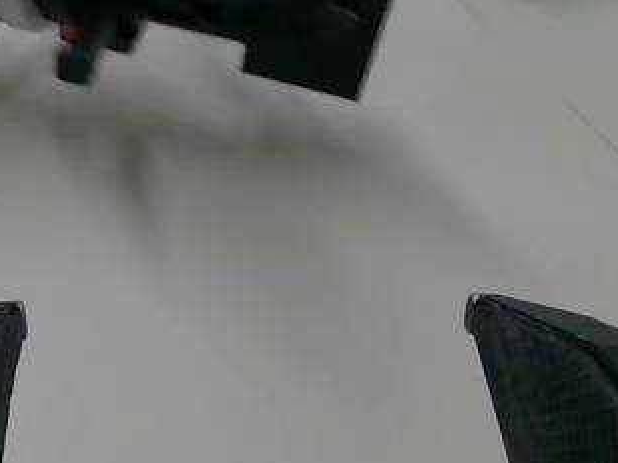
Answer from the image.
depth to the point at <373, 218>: 292 millimetres
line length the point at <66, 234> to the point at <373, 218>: 110 millimetres
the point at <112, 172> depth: 290 millimetres
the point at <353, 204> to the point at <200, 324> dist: 79 millimetres
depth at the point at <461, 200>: 307 millimetres
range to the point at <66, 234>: 265 millimetres
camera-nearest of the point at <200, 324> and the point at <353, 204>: the point at <200, 324>
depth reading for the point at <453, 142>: 330 millimetres
